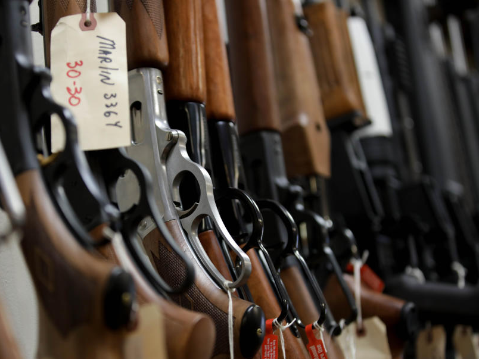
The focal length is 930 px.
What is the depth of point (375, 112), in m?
1.607
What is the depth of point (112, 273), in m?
0.684
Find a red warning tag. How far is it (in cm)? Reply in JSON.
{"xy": [269, 349], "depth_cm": 88.6}
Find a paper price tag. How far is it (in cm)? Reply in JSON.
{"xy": [92, 80], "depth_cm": 86.8}
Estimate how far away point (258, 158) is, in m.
1.192
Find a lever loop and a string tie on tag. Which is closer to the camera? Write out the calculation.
Lever loop: at (139, 214), depth ≈ 80.3 cm
String tie on tag: at (357, 290), depth ≈ 119.6 cm
Depths: 80.3 < 119.6
Answer: lever loop
